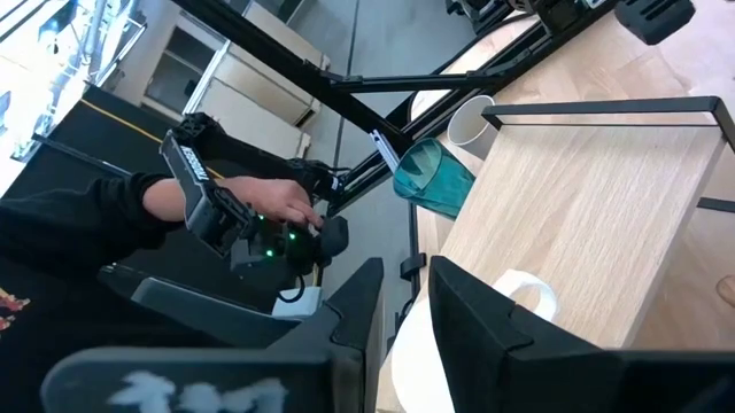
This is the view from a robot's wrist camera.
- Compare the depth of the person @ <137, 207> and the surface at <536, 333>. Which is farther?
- The person @ <137, 207>
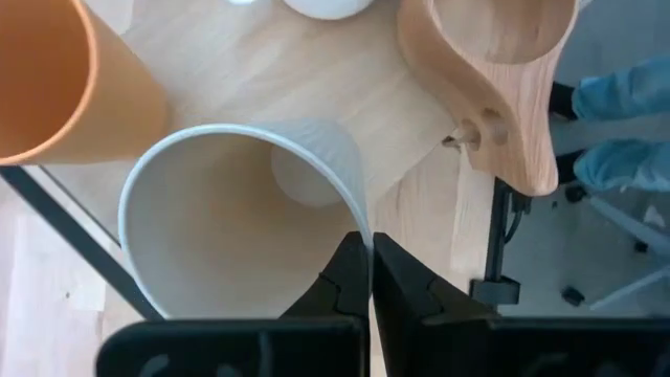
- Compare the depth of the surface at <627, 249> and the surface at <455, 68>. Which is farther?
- The surface at <627, 249>
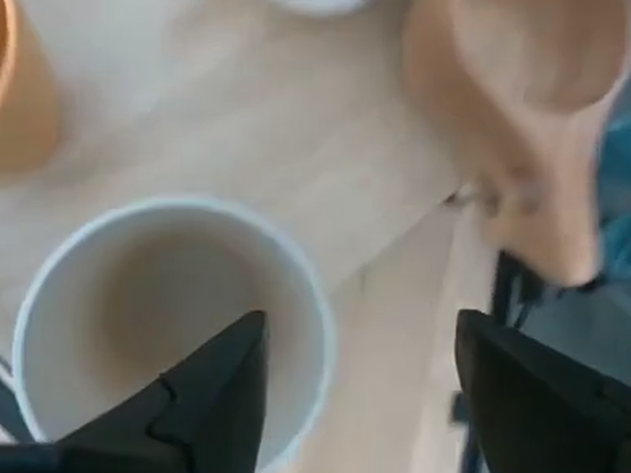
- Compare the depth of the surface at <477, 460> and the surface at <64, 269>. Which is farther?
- The surface at <477, 460>
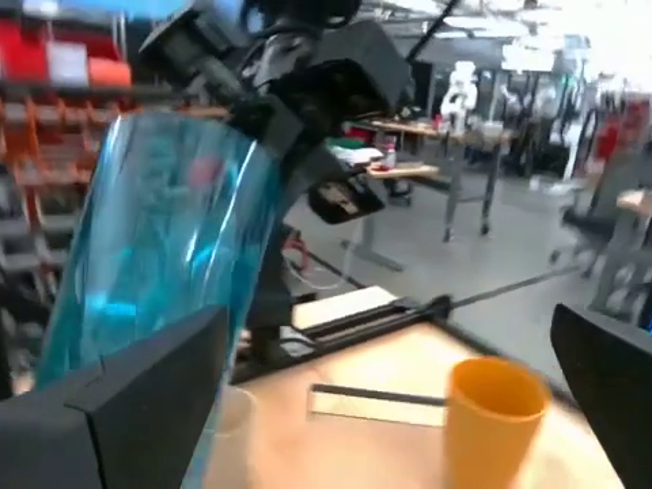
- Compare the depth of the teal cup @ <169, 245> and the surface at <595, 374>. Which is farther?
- The teal cup @ <169, 245>
